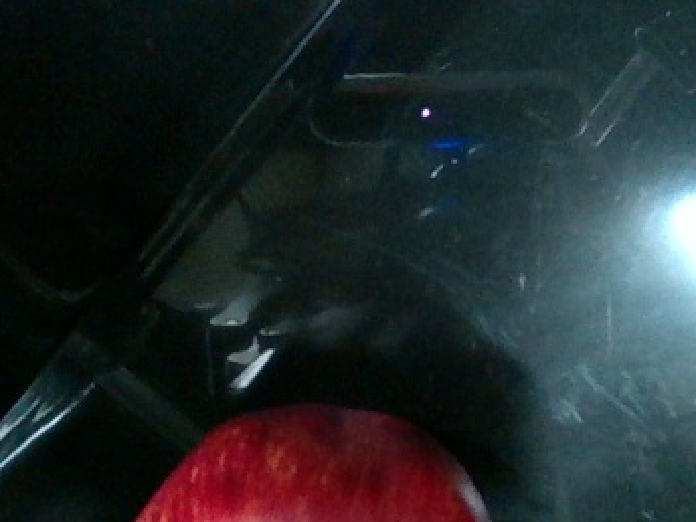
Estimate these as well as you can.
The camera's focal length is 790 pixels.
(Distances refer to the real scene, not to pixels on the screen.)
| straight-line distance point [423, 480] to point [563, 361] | 54 mm. |
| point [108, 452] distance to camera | 185 mm. |
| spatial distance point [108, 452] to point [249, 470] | 74 mm. |
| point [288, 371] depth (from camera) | 176 mm. |
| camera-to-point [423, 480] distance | 127 mm. |
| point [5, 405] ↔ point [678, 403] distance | 153 mm. |
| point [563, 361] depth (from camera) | 167 mm. |
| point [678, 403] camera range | 165 mm. |
